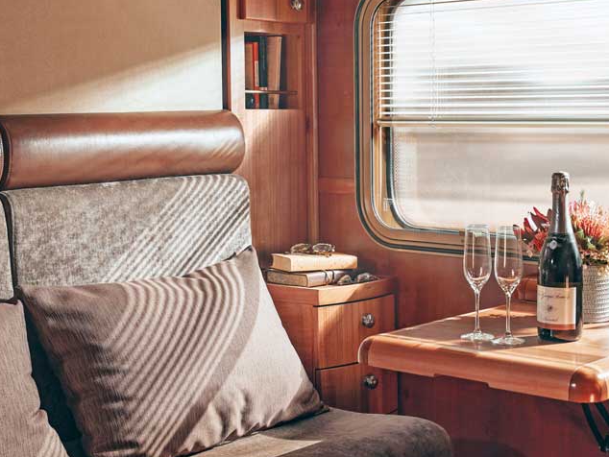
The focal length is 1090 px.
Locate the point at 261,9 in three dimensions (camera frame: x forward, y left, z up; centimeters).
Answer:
(371, 14, 75)

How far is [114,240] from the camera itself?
3.11 m

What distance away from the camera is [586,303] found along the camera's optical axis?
290cm

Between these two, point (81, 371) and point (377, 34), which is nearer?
point (81, 371)

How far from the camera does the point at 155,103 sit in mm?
3479

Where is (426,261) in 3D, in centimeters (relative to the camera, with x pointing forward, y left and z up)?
(364, -41, -11)

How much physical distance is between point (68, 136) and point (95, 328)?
2.04ft

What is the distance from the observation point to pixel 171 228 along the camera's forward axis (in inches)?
128

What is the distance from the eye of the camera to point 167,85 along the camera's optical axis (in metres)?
3.51

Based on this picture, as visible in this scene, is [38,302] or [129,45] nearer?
[38,302]

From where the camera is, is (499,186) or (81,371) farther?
(499,186)

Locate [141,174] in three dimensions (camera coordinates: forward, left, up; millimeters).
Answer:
(3268, 484, 162)

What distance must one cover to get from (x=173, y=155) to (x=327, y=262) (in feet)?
2.11

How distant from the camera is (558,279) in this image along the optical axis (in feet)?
9.04

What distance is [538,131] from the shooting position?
3.38 metres

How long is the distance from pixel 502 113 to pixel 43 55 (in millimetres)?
1426

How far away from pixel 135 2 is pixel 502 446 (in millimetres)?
1824

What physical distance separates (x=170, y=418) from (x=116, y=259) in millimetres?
574

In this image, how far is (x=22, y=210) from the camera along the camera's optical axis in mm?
2896

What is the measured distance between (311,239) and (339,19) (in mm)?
796

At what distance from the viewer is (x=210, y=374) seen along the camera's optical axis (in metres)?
2.85
